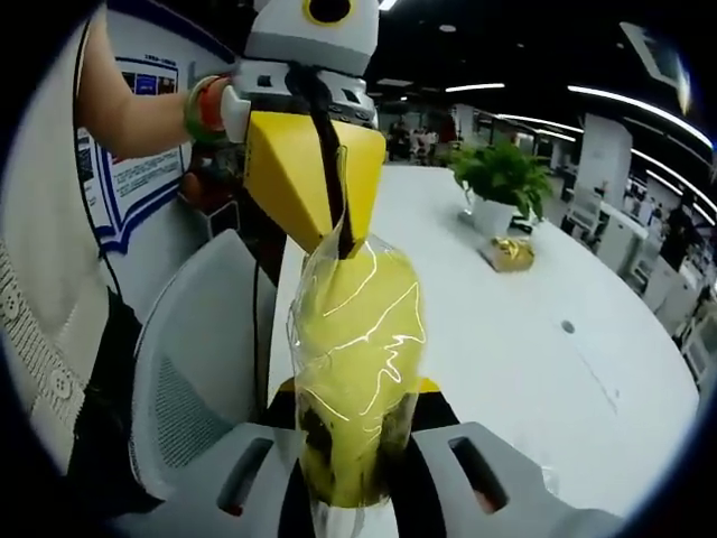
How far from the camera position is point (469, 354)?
34.0 centimetres

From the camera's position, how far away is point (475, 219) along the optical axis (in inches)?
28.51

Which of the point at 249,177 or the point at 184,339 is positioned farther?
the point at 184,339

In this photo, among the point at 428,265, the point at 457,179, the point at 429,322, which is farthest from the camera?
the point at 457,179

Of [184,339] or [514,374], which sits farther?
[514,374]

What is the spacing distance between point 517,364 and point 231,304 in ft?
1.616

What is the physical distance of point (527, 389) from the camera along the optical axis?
0.876ft

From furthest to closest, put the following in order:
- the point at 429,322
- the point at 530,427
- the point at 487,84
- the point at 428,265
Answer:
the point at 487,84 > the point at 428,265 > the point at 429,322 > the point at 530,427

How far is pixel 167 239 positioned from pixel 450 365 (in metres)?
2.076

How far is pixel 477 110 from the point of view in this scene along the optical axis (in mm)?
4054

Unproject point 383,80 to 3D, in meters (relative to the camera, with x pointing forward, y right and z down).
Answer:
(4.286, 0.552, -4.331)

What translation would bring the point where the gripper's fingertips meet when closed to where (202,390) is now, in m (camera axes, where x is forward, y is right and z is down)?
(0.105, -0.224, 0.114)

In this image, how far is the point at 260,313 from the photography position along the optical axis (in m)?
0.411

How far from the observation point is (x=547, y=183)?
0.534 m

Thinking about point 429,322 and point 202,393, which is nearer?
point 202,393

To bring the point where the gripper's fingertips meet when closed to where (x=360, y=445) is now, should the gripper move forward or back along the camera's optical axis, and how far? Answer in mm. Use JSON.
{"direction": "back", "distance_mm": 74}

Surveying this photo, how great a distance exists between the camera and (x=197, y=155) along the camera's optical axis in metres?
1.516

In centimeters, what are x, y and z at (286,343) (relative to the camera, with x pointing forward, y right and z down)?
(36.4, -12.2, 13.0)

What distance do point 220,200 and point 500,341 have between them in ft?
6.376

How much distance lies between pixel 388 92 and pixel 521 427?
239.54 inches

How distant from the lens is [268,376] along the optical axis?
0.309 metres

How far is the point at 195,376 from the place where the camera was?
235 millimetres

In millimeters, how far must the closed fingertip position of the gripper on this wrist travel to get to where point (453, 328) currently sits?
312

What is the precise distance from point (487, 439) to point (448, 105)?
19.753ft

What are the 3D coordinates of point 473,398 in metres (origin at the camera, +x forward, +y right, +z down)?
(0.273, 0.163, 0.192)

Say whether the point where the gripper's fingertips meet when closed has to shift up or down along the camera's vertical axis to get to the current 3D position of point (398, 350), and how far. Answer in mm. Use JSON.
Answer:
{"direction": "up", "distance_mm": 31}

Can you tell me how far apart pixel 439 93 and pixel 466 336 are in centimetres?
585.7
